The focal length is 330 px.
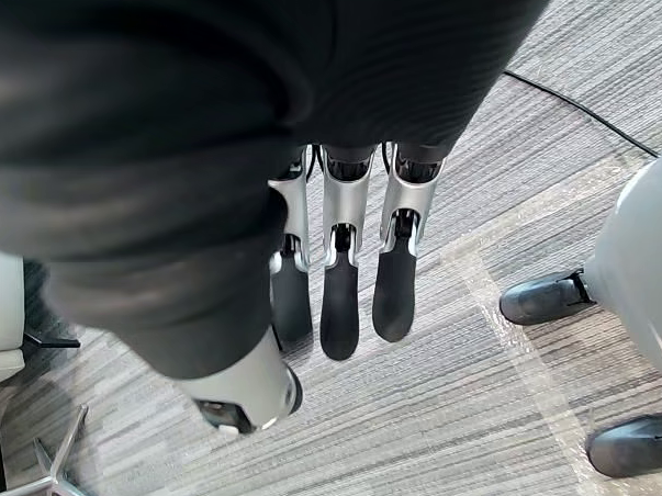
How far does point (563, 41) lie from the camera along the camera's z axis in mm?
540

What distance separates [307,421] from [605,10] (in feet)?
2.87

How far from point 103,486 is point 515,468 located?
3.841 ft

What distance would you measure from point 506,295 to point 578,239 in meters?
0.13

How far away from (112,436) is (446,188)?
3.803 ft

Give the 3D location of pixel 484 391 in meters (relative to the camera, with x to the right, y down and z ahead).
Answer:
(0.247, 0.232, 0.535)

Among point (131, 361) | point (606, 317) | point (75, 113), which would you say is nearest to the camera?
point (75, 113)

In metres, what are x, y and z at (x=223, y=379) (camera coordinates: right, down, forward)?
(-0.023, 0.028, 0.069)

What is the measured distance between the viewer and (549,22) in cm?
55.1

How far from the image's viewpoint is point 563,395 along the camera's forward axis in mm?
489

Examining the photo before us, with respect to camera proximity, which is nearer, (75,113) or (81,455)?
(75,113)

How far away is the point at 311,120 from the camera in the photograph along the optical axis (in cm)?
6.3

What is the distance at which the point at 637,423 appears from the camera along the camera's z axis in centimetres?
44.3

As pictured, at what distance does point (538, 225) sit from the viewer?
52.8 centimetres

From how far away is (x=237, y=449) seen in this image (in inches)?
29.48

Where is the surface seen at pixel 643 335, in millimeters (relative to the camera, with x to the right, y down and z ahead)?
(215, 60, 230)

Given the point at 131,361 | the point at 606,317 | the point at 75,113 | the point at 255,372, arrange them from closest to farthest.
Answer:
the point at 75,113 → the point at 255,372 → the point at 606,317 → the point at 131,361

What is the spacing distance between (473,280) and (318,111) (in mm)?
559

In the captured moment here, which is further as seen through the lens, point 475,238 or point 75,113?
point 475,238

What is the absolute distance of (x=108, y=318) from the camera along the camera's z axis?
54mm

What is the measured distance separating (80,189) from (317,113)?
0.04m

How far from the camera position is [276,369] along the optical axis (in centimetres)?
7.9

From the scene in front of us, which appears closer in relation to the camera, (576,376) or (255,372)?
(255,372)
